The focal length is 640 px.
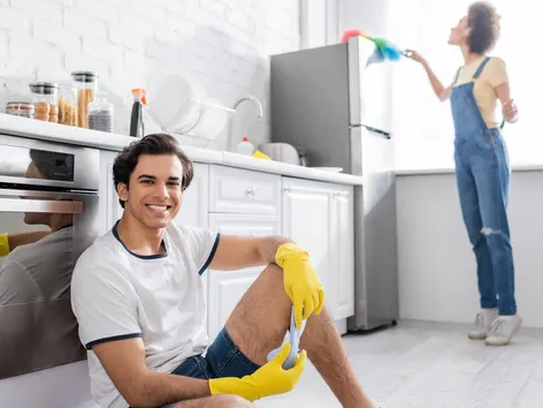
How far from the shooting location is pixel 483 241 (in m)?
3.51

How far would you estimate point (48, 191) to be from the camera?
5.32 feet

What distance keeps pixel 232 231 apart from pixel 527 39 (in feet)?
8.44

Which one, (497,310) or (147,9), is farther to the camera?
(497,310)

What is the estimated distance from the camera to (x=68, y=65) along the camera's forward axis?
243cm

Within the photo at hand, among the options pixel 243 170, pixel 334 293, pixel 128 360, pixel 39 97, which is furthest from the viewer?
pixel 334 293

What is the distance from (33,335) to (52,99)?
0.90 meters

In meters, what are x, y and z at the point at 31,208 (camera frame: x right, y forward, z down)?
(-0.59, 1.55, 0.01)

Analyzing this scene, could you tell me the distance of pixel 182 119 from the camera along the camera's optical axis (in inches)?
108

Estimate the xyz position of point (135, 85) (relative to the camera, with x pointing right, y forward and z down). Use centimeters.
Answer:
(-60, 281, -52)

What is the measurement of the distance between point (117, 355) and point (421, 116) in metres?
3.38

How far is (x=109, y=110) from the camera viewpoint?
7.19 ft

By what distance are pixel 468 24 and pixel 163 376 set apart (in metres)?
2.91

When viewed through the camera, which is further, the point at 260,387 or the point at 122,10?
the point at 122,10

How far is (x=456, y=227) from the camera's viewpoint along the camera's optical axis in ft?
13.1

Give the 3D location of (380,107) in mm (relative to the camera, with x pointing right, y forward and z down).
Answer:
(654, 3857, -578)

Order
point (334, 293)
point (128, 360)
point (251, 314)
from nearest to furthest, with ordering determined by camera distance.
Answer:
point (128, 360), point (251, 314), point (334, 293)

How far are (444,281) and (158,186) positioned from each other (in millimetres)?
2886

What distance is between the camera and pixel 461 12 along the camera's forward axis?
416 centimetres

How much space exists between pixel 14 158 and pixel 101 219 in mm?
340

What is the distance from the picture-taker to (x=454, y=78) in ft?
11.7

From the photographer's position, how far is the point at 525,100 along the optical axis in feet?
13.1
